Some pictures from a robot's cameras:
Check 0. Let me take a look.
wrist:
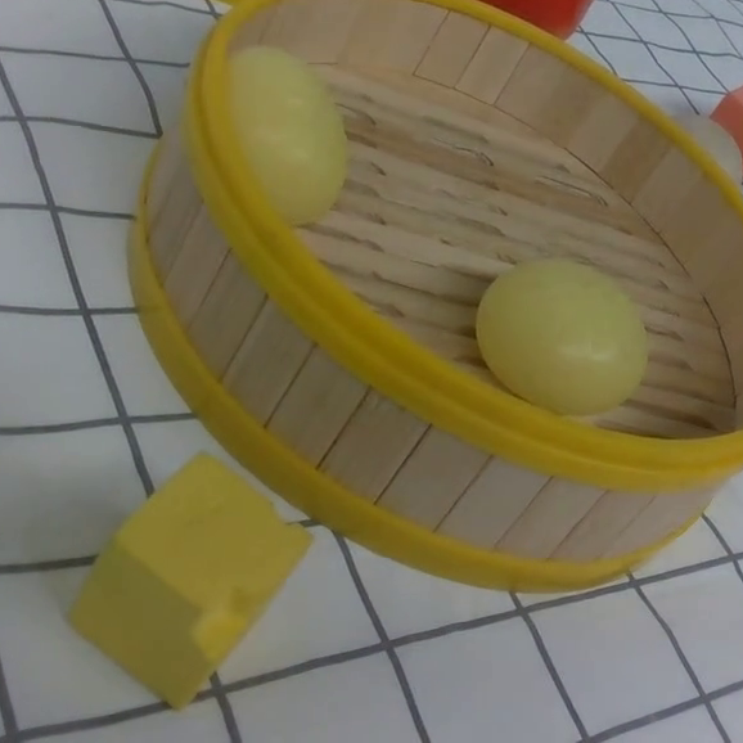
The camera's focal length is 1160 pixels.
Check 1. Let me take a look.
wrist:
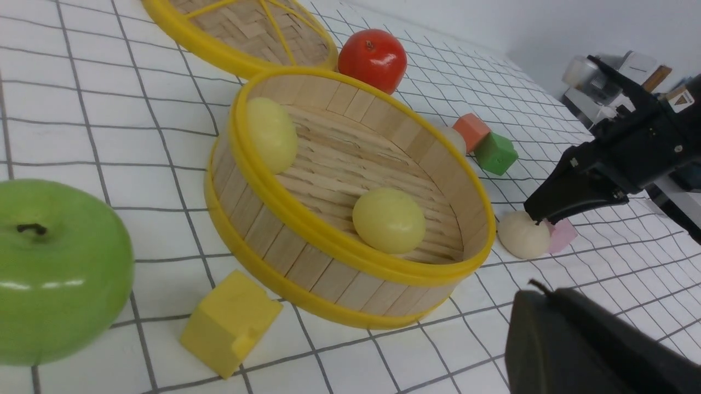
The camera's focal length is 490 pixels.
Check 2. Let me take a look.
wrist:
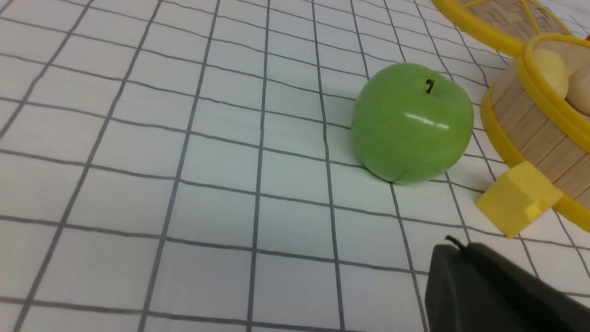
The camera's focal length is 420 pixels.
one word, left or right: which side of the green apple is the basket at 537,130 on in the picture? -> right
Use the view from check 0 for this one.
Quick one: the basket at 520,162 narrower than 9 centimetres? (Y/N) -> N
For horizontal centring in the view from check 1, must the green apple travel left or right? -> right
